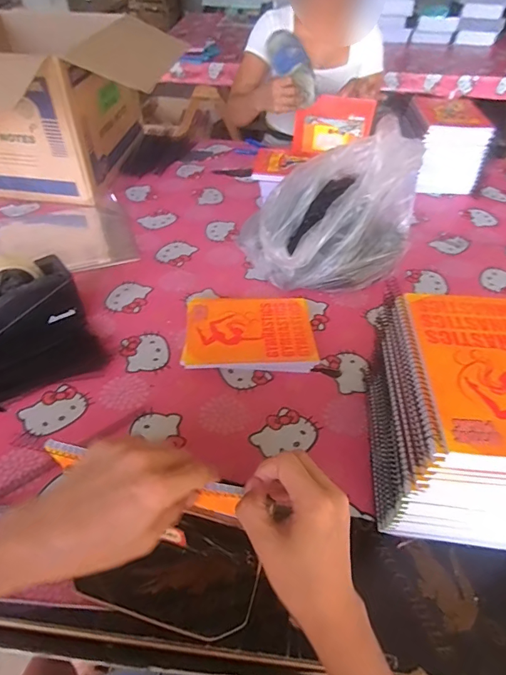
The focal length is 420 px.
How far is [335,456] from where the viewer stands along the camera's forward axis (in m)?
0.556

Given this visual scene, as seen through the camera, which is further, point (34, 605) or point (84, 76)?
point (84, 76)

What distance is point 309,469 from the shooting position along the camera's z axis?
32.5 centimetres

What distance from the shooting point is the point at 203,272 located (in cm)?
83.3

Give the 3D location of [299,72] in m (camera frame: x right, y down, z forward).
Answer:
(0.116, -0.660, 1.054)

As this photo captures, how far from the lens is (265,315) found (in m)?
0.709

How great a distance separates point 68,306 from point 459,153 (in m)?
0.954

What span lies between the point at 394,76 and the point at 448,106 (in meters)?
1.131

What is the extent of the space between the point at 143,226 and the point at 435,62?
2.069m

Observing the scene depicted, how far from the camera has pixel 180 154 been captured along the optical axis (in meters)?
1.226

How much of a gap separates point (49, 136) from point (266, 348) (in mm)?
679

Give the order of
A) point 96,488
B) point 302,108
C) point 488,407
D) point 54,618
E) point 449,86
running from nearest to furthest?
point 96,488 → point 488,407 → point 54,618 → point 302,108 → point 449,86

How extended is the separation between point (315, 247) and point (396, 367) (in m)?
0.338

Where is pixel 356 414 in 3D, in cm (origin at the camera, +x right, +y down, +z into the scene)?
(14.7, 11.0, 60.6)

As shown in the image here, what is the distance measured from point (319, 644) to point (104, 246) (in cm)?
93.4

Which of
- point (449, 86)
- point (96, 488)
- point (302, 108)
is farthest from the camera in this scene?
point (449, 86)

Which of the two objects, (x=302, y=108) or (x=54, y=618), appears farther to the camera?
(x=302, y=108)

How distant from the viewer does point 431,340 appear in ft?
1.392

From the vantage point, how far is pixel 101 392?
624 mm

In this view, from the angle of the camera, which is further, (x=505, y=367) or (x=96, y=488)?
(x=505, y=367)

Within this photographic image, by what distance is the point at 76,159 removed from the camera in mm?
939

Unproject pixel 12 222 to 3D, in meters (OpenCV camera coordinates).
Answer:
(-0.568, -0.272, 1.001)

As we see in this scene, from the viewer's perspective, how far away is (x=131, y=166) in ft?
3.743
